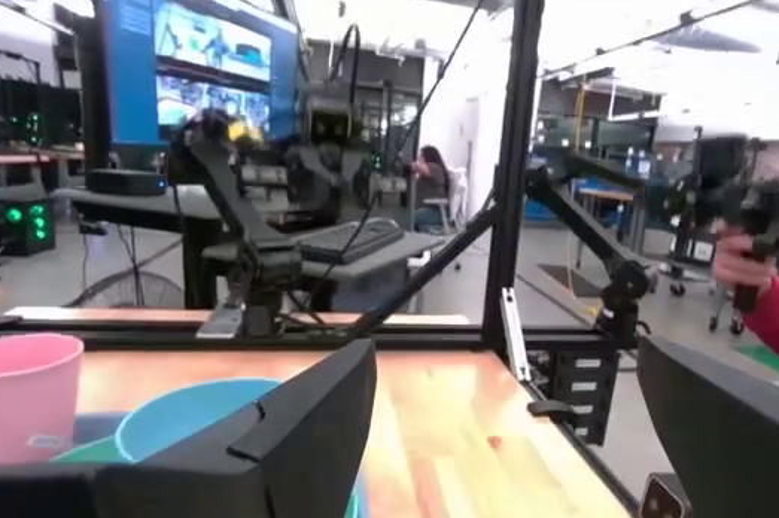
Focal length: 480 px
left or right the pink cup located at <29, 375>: Left.
